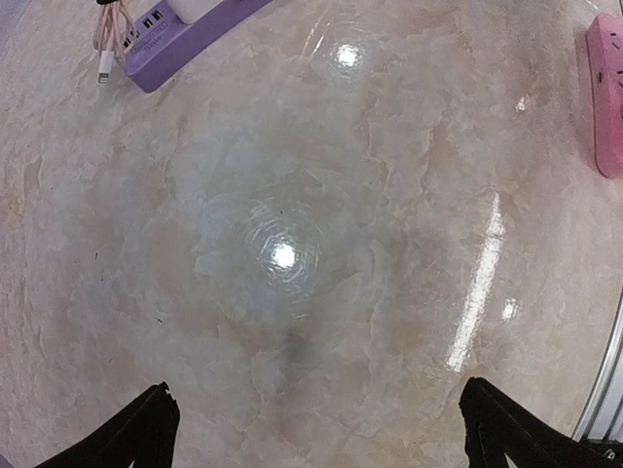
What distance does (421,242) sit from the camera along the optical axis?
0.208 meters

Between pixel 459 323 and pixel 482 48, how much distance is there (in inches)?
7.95

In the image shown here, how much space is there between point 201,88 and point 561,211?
275 mm

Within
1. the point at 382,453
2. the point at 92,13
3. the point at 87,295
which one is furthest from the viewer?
the point at 92,13

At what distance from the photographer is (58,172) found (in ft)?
0.780

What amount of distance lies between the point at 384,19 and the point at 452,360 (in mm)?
247

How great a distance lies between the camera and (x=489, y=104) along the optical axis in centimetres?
21.1

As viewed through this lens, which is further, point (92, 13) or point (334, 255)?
point (92, 13)

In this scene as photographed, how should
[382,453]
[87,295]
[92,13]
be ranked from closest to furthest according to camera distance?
1. [382,453]
2. [87,295]
3. [92,13]

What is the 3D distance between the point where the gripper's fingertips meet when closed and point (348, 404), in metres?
0.126

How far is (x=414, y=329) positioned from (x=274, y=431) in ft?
0.379

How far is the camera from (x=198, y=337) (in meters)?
0.215

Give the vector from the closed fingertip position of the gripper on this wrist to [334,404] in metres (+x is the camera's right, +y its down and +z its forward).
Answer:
(0.013, 0.059, 0.110)

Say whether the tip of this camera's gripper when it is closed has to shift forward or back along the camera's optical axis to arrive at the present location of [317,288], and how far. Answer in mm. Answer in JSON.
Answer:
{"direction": "forward", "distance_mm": 117}

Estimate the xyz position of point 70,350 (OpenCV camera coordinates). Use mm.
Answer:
(-199, 95, 224)

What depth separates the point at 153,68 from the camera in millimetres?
214

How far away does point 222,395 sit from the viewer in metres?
0.211

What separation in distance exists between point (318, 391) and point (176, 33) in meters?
0.264

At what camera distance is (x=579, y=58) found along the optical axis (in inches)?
8.12

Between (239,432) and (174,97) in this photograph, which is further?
(174,97)

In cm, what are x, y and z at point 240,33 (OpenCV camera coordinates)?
(-5.5, -15.5, 23.2)

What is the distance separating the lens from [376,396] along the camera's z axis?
202 mm

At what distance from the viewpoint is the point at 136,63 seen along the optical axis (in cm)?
20.5

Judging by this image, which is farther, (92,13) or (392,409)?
(92,13)

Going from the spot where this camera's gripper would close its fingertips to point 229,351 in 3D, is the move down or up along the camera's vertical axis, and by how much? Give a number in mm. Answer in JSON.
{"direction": "down", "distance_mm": 26}

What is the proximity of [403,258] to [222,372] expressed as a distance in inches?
5.50

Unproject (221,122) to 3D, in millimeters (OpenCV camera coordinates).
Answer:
(-63, -78, 226)
